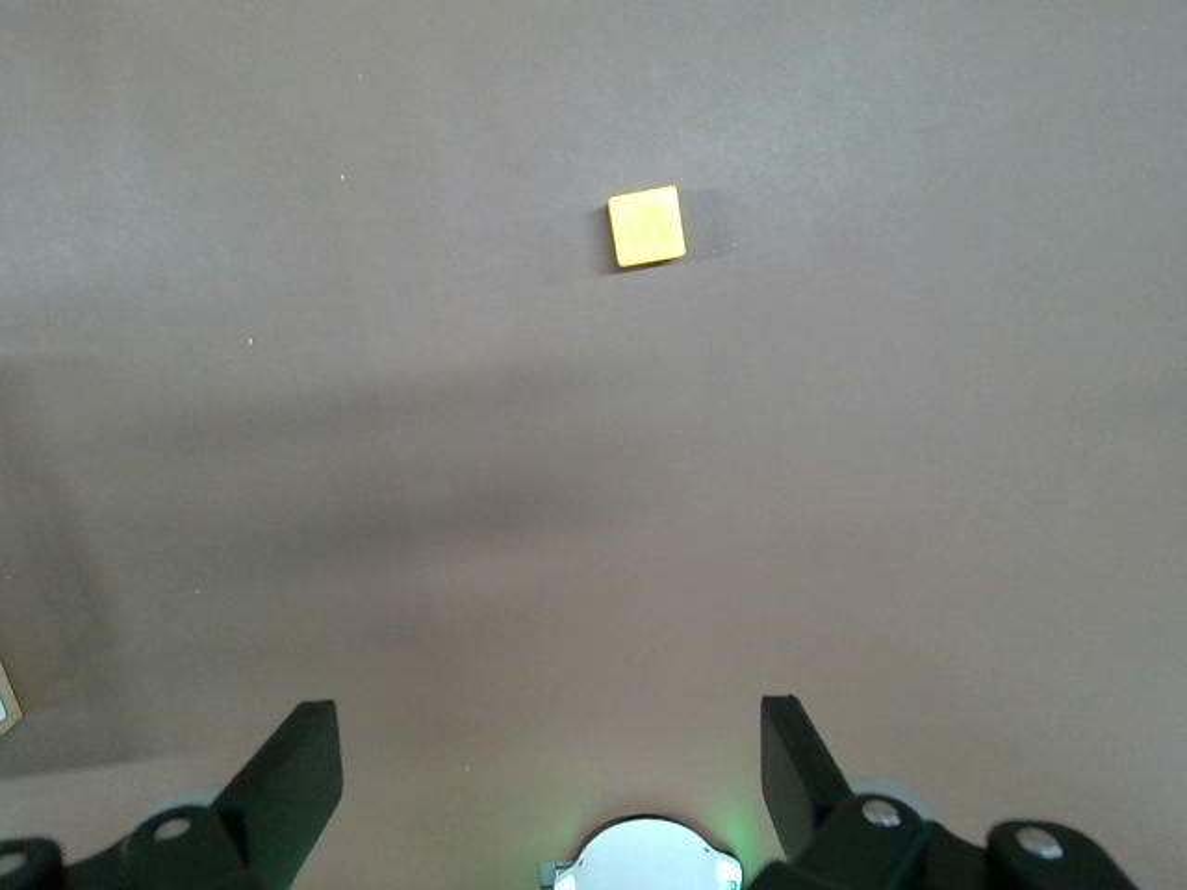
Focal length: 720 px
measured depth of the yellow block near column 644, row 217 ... 516 millimeters
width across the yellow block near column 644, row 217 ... 51 millimeters
